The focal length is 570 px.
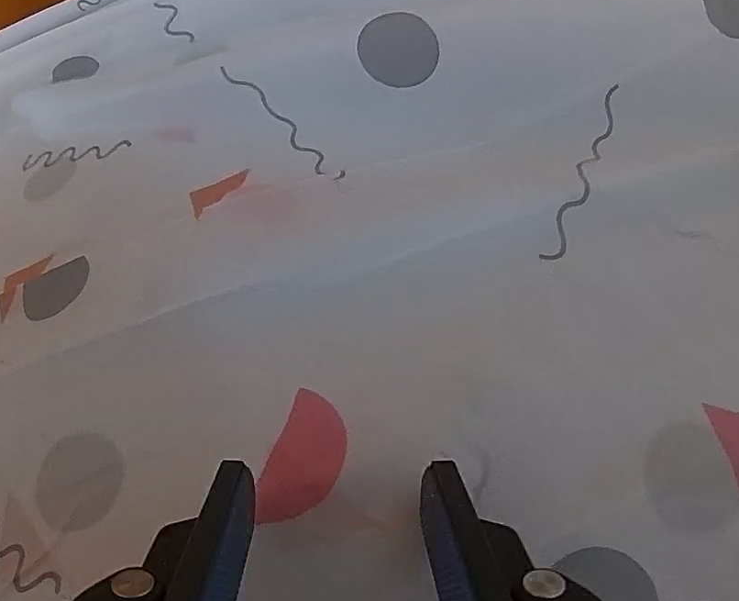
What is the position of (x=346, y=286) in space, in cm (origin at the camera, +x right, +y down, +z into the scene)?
(-0.7, -0.4, 16.6)

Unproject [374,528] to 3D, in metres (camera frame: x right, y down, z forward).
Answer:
(0.002, 0.052, 0.122)

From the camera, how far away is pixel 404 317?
15.8cm

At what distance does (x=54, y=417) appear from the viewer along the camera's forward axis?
0.493ft

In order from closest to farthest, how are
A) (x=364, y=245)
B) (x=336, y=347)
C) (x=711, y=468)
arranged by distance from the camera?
(x=711, y=468) → (x=336, y=347) → (x=364, y=245)

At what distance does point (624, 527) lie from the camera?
0.114 m

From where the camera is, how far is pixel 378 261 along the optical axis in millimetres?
171

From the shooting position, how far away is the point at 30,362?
164 mm

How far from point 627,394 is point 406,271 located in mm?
73

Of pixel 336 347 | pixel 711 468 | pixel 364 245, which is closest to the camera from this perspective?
pixel 711 468

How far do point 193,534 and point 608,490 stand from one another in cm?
9.3

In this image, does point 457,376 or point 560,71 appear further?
point 560,71

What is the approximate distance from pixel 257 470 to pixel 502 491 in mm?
60

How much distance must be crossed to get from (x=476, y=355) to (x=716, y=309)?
0.254 feet

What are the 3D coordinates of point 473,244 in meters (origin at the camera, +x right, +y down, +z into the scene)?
(0.032, -0.017, 0.171)

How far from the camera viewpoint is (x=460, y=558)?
83 mm

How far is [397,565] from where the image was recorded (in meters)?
0.116

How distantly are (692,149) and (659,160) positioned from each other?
0.056ft

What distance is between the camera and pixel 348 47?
20.2cm

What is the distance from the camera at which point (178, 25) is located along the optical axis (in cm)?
26.5

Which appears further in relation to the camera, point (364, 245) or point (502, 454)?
point (364, 245)

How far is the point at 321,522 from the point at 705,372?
11.0 centimetres

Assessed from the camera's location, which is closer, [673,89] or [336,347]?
[336,347]
